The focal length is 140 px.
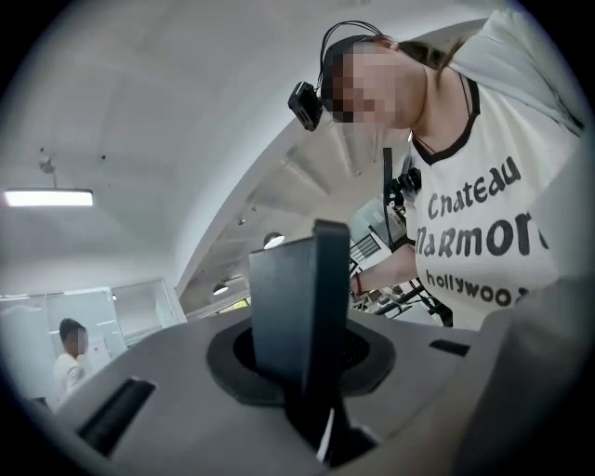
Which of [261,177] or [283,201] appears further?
[283,201]

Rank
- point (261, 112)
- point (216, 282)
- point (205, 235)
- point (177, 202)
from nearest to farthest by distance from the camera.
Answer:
point (261, 112) → point (205, 235) → point (177, 202) → point (216, 282)

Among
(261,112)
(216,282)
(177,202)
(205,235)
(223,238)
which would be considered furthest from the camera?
(216,282)

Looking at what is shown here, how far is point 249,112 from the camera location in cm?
120.3

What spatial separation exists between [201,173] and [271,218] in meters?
3.372

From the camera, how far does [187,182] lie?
1846 millimetres

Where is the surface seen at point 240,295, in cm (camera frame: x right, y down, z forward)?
(-261.2, 282.3, 608.8)

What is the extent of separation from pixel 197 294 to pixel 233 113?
19.532 ft

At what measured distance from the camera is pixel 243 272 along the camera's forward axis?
5.694 meters

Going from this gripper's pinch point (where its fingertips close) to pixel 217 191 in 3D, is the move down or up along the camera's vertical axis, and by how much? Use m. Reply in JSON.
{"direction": "up", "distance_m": 0.519}

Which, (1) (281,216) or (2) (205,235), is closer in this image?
(2) (205,235)

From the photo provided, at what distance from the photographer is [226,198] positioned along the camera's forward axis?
4.154 feet

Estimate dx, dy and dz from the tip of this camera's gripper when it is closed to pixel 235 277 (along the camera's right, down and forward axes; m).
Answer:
(-2.442, 1.661, 5.213)

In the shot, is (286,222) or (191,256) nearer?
(191,256)

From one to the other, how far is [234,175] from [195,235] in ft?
3.234

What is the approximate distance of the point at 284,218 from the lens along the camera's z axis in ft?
18.487

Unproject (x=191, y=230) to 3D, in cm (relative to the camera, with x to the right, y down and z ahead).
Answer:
(-145.7, -7.0, 170.1)

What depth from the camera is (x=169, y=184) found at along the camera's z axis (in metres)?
2.134

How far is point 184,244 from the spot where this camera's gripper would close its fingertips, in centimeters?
241.8

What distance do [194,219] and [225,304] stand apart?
515.6 cm

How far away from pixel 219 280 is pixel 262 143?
6.182 metres

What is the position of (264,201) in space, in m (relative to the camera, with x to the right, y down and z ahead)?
(-0.933, -1.003, 4.061)

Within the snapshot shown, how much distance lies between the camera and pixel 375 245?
644.1cm

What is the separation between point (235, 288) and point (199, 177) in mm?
5298

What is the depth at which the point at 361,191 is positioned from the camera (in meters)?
6.503

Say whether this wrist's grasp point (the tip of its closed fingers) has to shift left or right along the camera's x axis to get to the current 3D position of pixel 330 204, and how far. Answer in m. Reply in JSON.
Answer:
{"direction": "right", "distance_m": 1.695}

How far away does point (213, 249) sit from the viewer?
4303 mm
